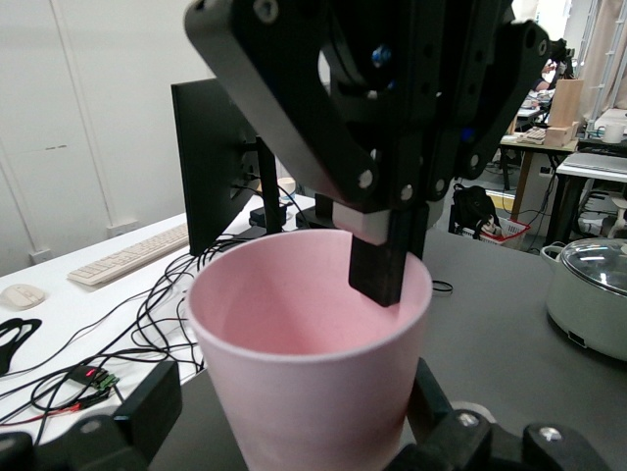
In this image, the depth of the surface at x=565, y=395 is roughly 60 cm.
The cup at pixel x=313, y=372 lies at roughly 9 cm from the camera.
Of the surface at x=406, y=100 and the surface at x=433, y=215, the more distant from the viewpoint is the surface at x=433, y=215.
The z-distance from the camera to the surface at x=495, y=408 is 58 cm.
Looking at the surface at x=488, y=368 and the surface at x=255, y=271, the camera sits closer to the surface at x=255, y=271.
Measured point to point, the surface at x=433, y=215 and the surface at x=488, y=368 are 61 cm apart.
